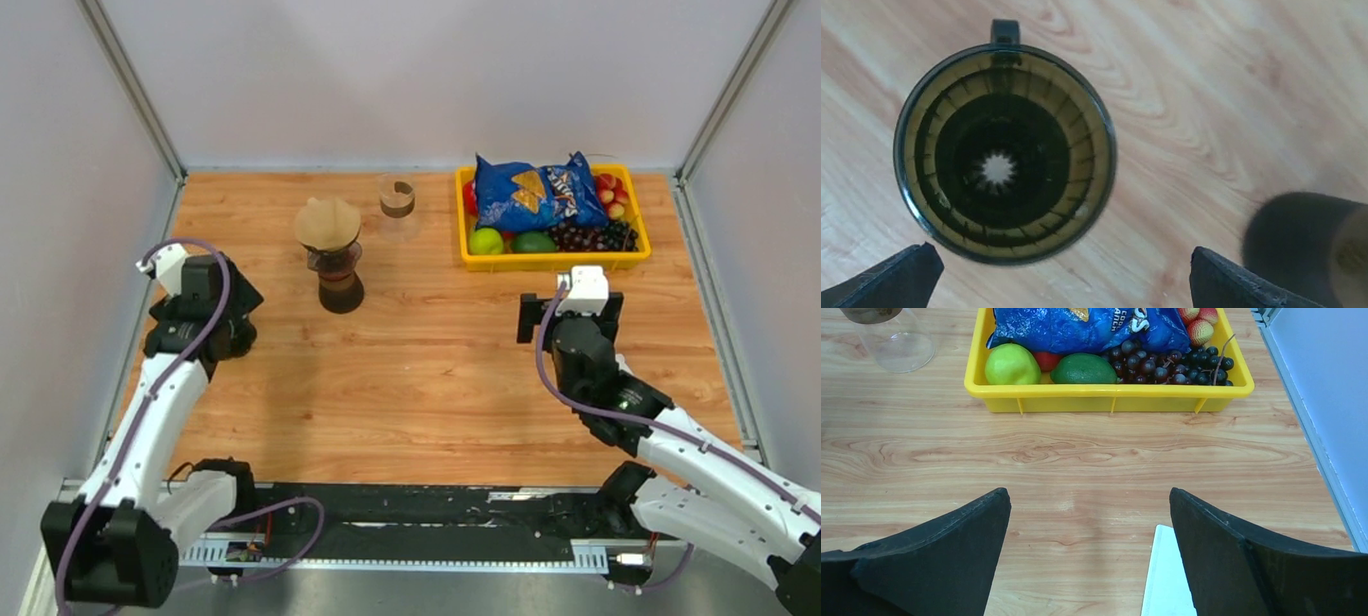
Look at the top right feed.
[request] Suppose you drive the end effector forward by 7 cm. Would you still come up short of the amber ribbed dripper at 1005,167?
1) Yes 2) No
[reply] 1
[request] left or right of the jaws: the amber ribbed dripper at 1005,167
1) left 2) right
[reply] 1
